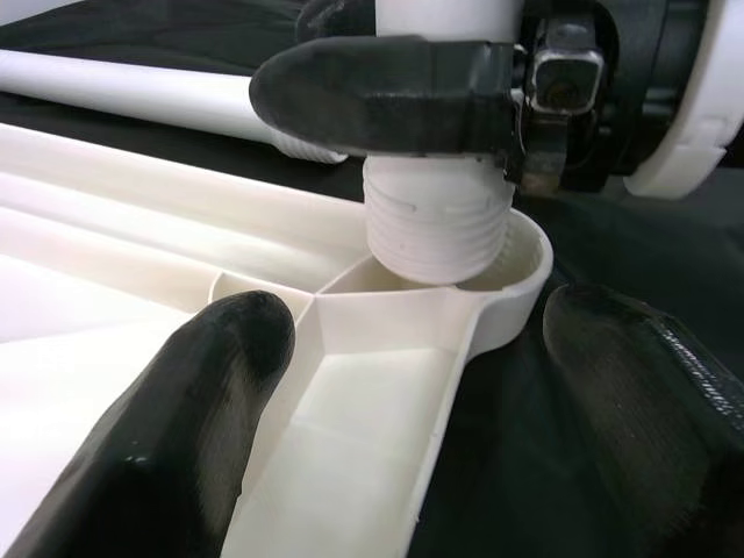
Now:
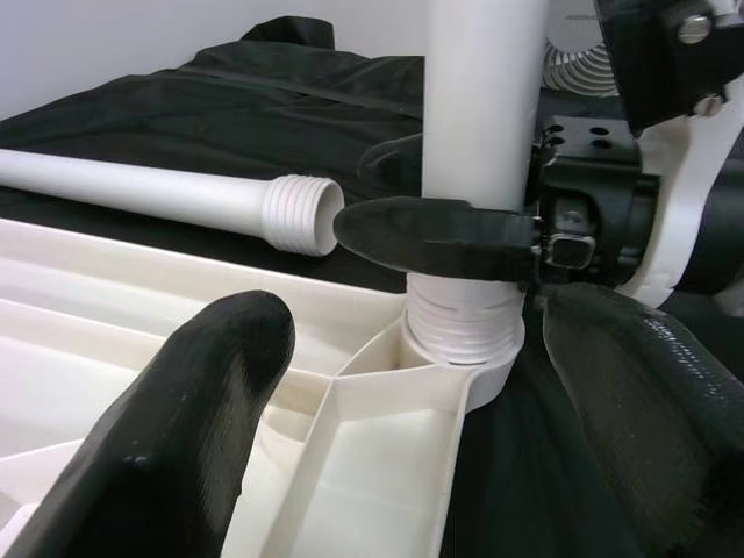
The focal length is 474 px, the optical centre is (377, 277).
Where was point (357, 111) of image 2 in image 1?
hidden
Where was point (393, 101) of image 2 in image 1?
hidden
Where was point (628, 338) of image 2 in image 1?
on the gripper
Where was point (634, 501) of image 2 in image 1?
on the gripper
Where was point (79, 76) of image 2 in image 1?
out of view
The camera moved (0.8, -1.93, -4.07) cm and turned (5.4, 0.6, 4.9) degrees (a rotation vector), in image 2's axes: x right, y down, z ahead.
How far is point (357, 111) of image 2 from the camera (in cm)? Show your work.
In image 1: hidden, so can't triangulate
Depth by eye ~ 51.8 cm
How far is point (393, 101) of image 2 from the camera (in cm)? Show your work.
In image 1: hidden, so can't triangulate
Depth by eye ~ 53.5 cm
